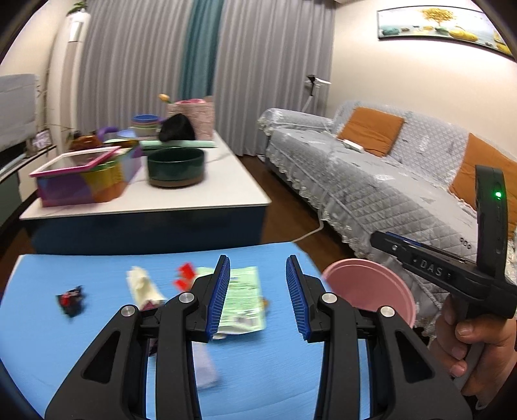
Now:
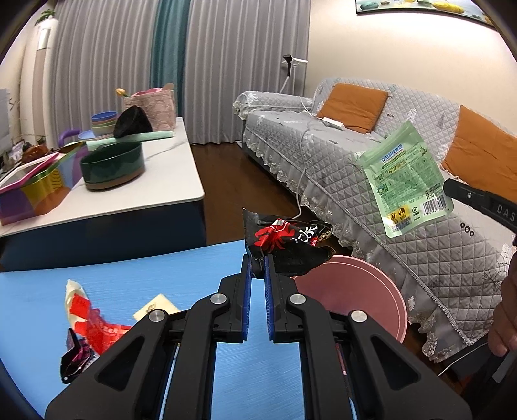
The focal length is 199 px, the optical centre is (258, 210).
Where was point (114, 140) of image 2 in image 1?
[160, 142]
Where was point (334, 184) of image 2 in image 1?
[355, 202]
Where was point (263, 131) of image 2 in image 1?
[289, 148]
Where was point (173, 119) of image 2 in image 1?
[212, 130]
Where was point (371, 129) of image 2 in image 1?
[386, 153]
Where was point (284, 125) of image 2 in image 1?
[310, 145]
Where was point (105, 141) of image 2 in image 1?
[151, 142]
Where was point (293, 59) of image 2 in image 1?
[316, 79]
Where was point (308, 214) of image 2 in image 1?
[328, 228]
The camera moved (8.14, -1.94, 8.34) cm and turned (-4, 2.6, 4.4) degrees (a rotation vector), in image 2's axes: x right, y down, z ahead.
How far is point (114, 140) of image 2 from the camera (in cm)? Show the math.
In image 1: (160, 142)
Lens distortion: too large to triangulate
Estimated depth ~ 51.8 cm
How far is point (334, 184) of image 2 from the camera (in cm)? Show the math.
In image 1: (355, 202)
Lens distortion: too large to triangulate
Estimated depth ~ 71.5 cm
